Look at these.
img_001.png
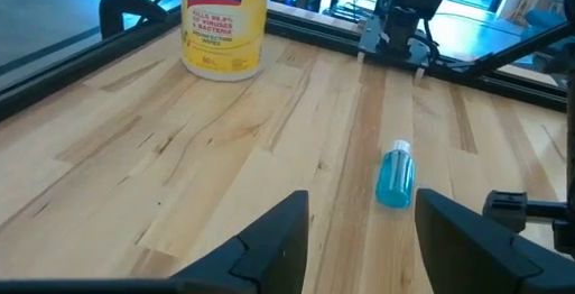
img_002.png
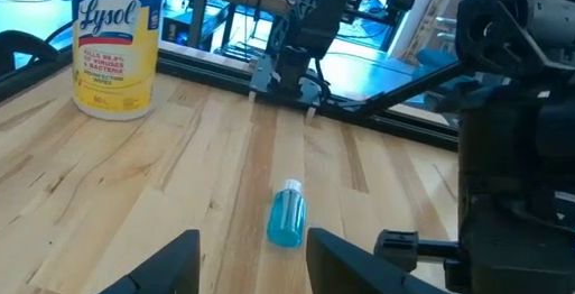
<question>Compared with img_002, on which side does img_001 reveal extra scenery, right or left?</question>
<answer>left</answer>
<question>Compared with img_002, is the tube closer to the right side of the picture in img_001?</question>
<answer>yes</answer>
